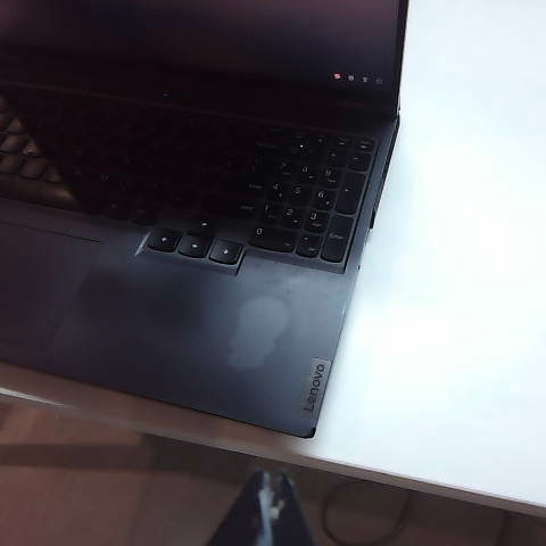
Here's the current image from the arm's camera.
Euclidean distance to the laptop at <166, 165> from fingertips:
30.0 centimetres.
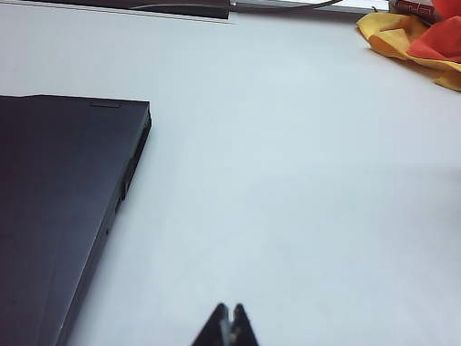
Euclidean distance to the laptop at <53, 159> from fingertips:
24.8 centimetres.
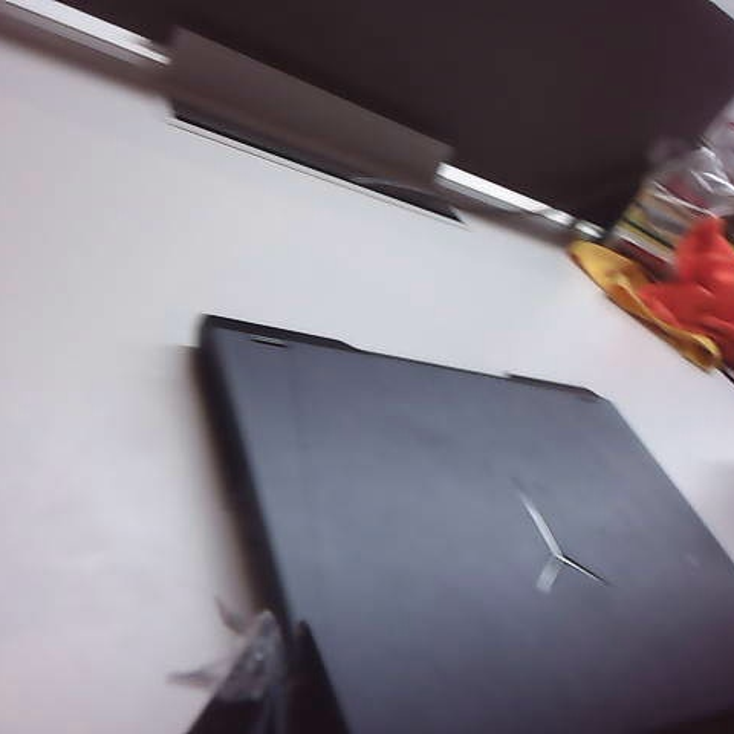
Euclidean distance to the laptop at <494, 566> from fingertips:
28.7 centimetres.
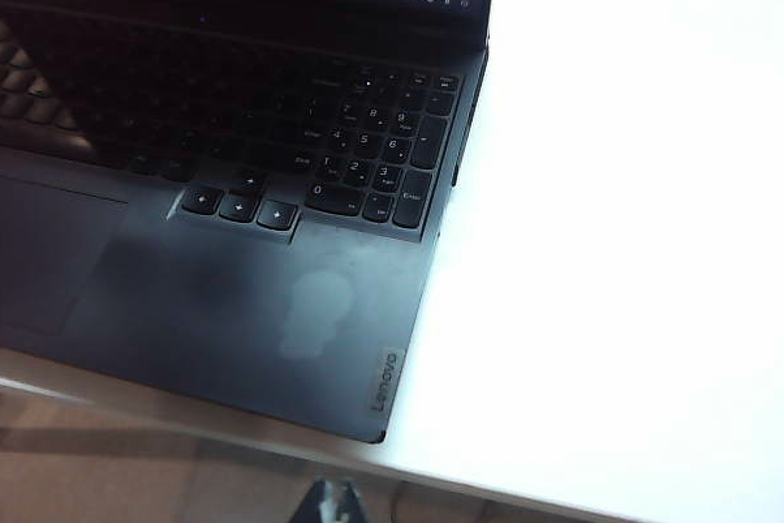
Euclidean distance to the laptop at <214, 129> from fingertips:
26.9 centimetres.
